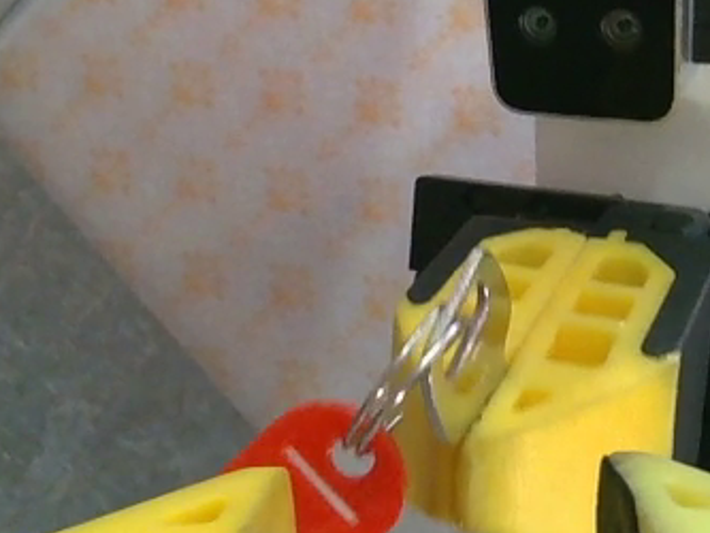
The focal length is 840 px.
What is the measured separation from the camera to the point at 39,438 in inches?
23.73

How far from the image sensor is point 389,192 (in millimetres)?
791

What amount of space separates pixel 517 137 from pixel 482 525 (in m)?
0.662

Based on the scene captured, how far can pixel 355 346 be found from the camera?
2.705ft

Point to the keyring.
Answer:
[418, 363]

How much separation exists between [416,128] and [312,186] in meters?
0.116

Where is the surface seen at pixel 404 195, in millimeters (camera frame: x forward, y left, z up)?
(787, -47, 68)

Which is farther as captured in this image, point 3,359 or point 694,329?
point 3,359

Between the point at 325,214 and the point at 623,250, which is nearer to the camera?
the point at 623,250

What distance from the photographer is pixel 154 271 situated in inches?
34.24

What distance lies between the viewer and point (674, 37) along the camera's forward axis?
0.156 meters

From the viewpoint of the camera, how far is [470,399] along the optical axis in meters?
0.121

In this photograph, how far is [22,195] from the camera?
785 mm

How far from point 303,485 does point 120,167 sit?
31.43 inches

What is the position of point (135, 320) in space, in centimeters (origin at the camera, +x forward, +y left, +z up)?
(78.2, 19.4, -4.7)

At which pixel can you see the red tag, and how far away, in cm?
(331,497), 10.7 cm

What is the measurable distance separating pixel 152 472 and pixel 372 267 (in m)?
0.269

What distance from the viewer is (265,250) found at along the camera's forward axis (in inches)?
32.83

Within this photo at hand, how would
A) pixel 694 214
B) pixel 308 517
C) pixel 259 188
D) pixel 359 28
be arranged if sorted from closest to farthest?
1. pixel 308 517
2. pixel 694 214
3. pixel 359 28
4. pixel 259 188
